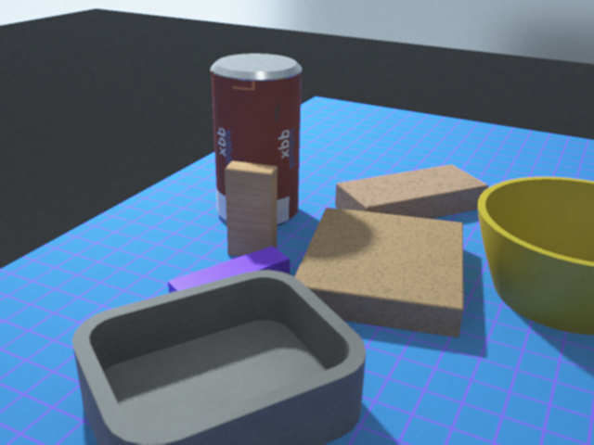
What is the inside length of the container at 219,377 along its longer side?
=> 10.9 centimeters
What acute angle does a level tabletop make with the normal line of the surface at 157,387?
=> 90°
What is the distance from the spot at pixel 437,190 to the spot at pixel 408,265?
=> 12.6 centimeters
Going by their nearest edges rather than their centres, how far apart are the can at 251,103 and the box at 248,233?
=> 2.6 centimeters
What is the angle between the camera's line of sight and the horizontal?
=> 27°
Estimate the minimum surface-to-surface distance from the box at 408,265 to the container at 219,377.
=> 1.3 centimeters
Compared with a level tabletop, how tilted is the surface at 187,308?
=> 90°
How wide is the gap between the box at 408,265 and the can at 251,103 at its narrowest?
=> 2.8 centimeters
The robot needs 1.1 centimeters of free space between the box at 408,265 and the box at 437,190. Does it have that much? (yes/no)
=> no
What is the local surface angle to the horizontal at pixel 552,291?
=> 72°
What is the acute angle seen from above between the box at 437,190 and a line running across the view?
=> 24°
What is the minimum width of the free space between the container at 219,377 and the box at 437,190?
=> 13.7 centimeters
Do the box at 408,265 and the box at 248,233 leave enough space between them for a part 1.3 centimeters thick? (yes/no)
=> yes
